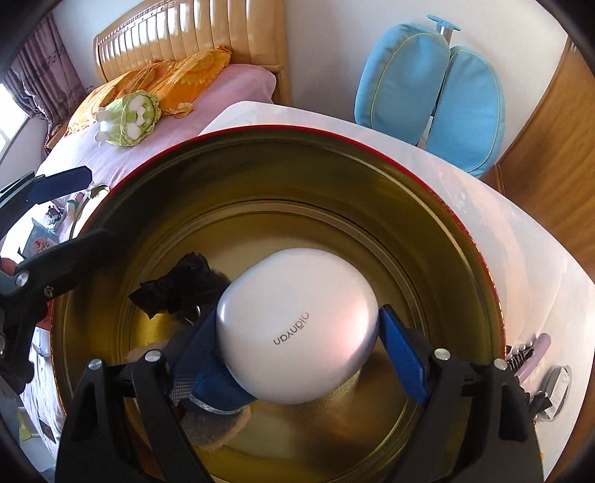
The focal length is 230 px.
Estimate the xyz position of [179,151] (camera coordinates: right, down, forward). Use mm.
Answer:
(-77, -62, 121)

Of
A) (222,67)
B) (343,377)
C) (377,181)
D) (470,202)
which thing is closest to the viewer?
(343,377)

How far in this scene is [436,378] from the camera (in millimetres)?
62

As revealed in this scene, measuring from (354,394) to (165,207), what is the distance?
20.0cm

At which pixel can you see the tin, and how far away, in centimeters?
[282,148], 13.5 centimeters

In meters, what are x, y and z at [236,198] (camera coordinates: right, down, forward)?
(-0.053, -0.041, 0.182)

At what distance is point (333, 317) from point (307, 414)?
94mm

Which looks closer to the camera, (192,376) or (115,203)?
(192,376)

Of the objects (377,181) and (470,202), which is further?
(470,202)

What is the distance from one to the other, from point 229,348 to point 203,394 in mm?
35

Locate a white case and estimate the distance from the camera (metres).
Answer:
[297, 331], 0.097 metres

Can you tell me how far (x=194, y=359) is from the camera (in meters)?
0.08

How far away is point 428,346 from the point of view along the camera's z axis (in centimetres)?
7.7

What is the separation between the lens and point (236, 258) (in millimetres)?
179

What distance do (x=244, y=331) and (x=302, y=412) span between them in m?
0.09

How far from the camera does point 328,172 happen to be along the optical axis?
0.14 m

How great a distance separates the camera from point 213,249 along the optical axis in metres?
0.18

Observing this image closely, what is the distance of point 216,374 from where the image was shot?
101 mm

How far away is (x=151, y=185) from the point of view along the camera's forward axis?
13.0 cm
